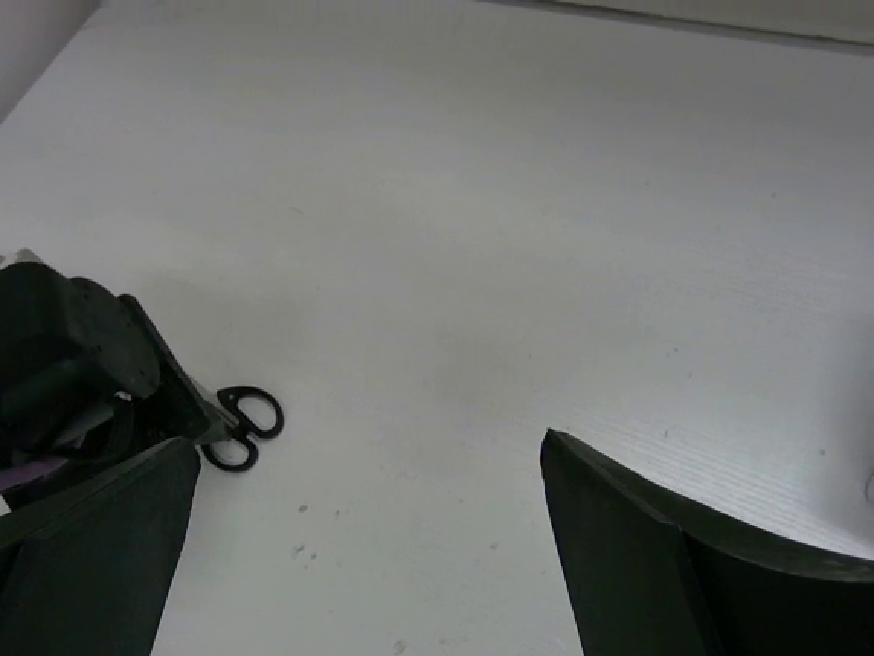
- sideways alignment to the black-handled scissors seen at (244, 427): 0.098 m left.
- the black-handled scissors seen at (244, 427) forward distance from tips along the tool axis: 0.168 m.
